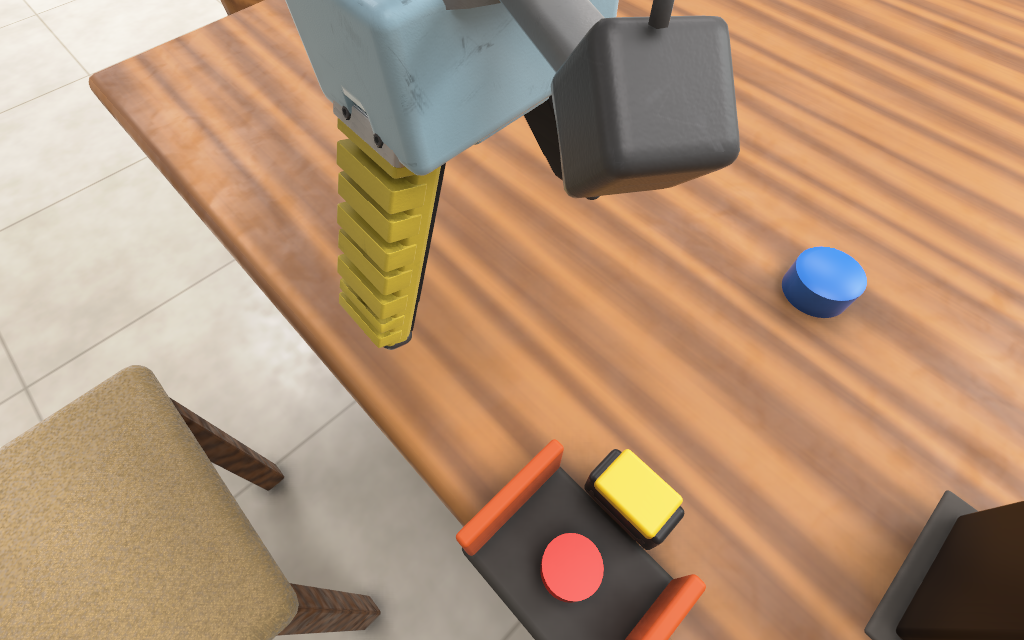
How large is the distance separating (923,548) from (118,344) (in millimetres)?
1615

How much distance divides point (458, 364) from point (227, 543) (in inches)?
15.93

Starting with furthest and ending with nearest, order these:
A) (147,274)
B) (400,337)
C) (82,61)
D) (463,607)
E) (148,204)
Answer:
(82,61), (148,204), (147,274), (463,607), (400,337)

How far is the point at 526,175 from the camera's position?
52.2 centimetres

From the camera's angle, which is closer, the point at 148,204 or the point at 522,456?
the point at 522,456

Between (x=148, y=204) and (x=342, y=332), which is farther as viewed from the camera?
(x=148, y=204)

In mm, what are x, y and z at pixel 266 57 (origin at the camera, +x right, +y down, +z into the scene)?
(-311, -333, 637)

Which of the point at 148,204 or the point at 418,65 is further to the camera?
the point at 148,204

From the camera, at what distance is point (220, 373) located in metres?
1.25

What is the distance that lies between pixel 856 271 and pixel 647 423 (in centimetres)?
22.0

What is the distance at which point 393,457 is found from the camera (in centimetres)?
113.7

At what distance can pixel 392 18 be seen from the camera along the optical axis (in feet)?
0.34

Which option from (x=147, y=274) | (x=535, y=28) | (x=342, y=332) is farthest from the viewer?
(x=147, y=274)

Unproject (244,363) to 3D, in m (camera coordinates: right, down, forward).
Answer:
(-0.674, 0.110, 1.265)

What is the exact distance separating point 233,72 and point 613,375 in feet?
1.95

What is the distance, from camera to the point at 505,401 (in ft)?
1.29

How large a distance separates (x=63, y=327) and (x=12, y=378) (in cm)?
15.9

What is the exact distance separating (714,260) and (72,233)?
6.004 ft

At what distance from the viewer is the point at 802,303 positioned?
426 mm

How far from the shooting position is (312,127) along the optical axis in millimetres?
566

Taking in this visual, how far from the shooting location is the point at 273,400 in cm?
121.3

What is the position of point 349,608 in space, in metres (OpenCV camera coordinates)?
(-0.260, 0.462, 0.805)

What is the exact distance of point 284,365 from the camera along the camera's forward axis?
1.26m
